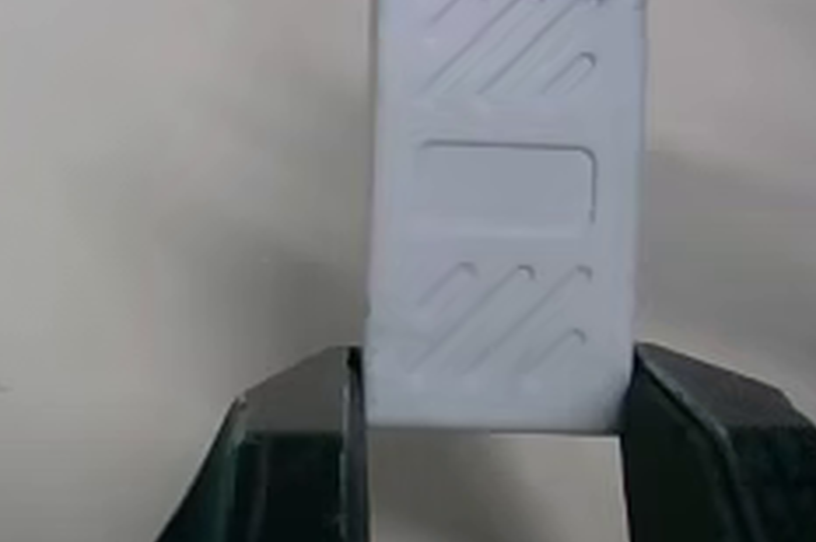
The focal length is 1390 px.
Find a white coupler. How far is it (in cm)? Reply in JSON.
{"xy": [502, 187], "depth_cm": 9.7}
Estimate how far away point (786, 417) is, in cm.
8.1
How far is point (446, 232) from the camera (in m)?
0.097
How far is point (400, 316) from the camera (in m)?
0.097
